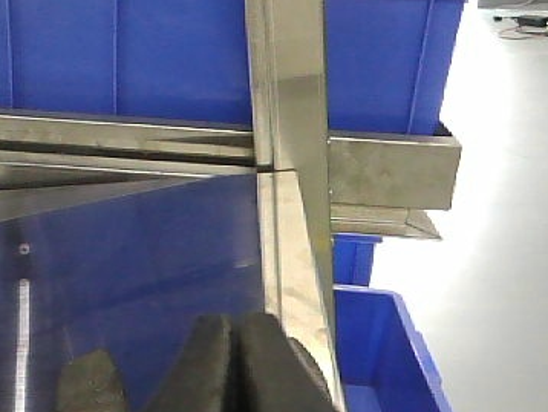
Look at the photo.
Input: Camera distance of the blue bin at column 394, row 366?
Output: The range from the camera to the blue bin at column 394, row 366 is 123.1 cm.
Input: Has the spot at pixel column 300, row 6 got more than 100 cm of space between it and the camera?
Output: No
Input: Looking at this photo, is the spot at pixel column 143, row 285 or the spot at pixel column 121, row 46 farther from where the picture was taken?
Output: From the camera's viewpoint, the farther of the spot at pixel column 143, row 285 and the spot at pixel column 121, row 46 is the spot at pixel column 121, row 46.
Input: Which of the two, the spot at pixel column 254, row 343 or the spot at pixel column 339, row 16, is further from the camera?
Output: Out of the spot at pixel column 254, row 343 and the spot at pixel column 339, row 16, the one further from the camera is the spot at pixel column 339, row 16.
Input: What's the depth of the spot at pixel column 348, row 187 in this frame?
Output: Along the camera's viewing axis, the spot at pixel column 348, row 187 is 72.9 cm out.
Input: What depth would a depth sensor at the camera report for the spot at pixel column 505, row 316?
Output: The photo places the spot at pixel column 505, row 316 at a depth of 190.3 cm.
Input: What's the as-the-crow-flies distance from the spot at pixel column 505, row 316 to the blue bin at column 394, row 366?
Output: The vector from the spot at pixel column 505, row 316 to the blue bin at column 394, row 366 has a length of 76.9 cm.
